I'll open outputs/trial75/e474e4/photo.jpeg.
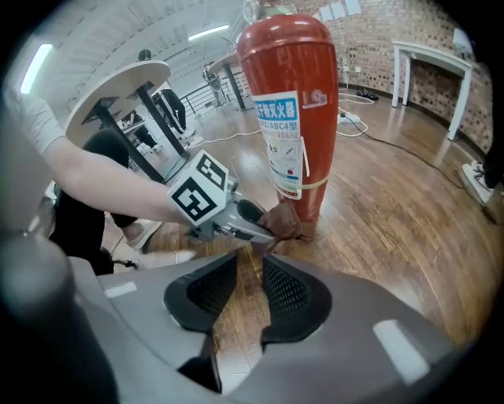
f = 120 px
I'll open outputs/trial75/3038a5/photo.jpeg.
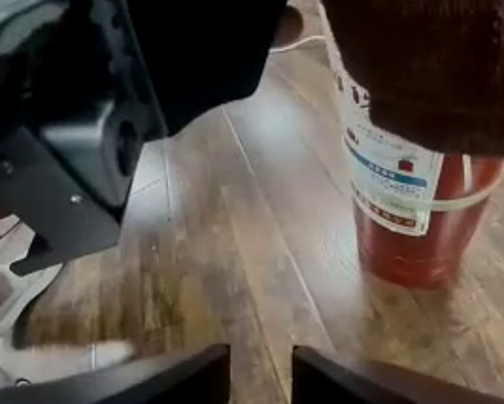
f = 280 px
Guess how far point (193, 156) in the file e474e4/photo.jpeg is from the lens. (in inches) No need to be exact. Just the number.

34

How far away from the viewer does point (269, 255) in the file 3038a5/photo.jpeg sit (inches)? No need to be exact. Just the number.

14

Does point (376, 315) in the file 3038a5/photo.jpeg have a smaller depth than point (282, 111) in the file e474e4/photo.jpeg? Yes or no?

no

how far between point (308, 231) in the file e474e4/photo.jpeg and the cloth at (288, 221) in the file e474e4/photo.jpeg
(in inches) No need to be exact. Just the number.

6

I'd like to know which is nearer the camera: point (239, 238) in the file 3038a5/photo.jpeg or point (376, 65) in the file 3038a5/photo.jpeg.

point (376, 65) in the file 3038a5/photo.jpeg

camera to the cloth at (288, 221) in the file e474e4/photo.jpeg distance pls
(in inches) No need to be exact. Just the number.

7

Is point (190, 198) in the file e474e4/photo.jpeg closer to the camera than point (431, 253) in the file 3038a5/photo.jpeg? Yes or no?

yes

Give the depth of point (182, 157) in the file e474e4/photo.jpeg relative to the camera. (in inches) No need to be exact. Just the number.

38

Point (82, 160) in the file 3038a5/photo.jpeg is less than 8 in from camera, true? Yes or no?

yes

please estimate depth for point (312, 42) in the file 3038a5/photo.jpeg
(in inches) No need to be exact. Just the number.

29

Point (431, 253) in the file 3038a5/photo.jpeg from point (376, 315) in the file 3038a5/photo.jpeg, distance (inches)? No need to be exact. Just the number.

4

